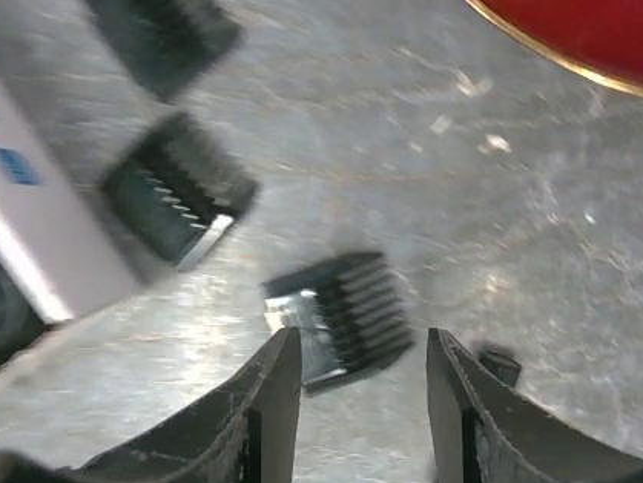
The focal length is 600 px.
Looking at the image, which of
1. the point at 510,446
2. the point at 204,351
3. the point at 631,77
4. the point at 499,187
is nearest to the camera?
the point at 510,446

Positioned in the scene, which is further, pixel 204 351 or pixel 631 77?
pixel 204 351

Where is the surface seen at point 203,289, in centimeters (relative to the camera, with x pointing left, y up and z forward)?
(4.8, -2.0, 25.0)

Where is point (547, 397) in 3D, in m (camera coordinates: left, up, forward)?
(-0.092, -0.064, 0.236)

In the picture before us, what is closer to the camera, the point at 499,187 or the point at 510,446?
the point at 510,446

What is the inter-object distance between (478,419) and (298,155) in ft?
0.551

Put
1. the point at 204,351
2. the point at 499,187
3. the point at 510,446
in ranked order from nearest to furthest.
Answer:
1. the point at 510,446
2. the point at 499,187
3. the point at 204,351

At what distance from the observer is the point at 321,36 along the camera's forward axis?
0.769 feet

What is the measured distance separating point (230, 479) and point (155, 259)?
7.47 inches

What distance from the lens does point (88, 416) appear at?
10.31 inches

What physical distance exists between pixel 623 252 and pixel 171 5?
0.652 ft

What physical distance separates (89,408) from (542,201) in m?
0.207

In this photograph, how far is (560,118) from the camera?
0.225 metres

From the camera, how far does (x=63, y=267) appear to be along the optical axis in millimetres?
207

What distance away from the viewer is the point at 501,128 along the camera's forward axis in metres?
0.228

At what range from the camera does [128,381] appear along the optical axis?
25.8 centimetres

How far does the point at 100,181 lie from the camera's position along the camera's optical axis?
0.243 meters

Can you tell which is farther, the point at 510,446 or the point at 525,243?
the point at 525,243

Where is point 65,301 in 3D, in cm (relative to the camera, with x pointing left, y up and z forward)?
(8.0, -1.9, 19.5)

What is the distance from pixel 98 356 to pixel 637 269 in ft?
0.733

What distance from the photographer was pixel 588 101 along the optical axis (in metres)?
0.223

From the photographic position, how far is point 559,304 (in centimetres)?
23.2
